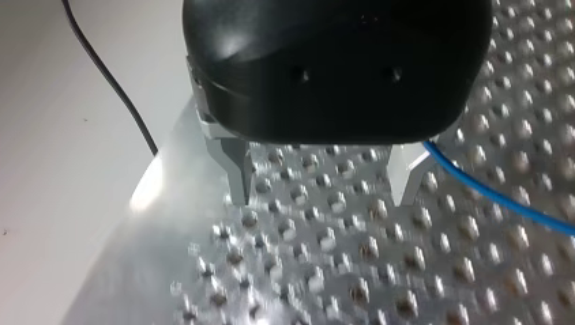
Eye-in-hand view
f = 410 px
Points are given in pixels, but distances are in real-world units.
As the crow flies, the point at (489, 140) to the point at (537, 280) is 0.07 m.
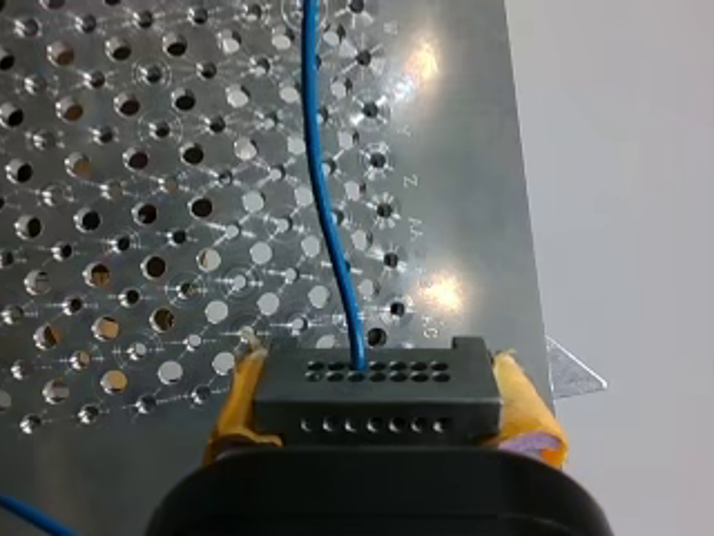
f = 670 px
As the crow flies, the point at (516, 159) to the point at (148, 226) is 0.15 m.
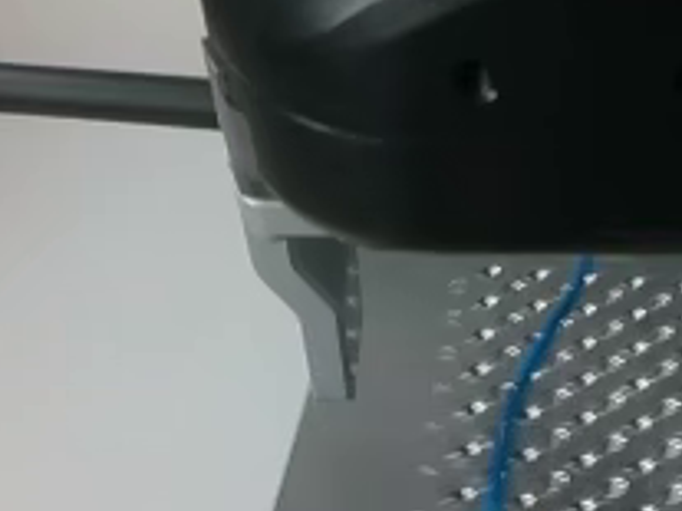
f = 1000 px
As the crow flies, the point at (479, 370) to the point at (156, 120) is 0.32 m.
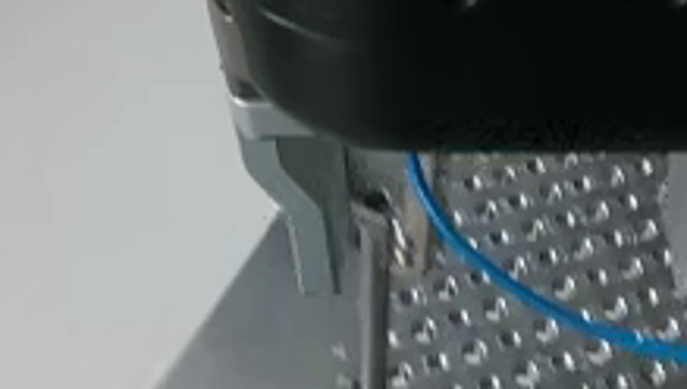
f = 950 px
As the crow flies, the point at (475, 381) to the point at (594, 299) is 0.06 m.
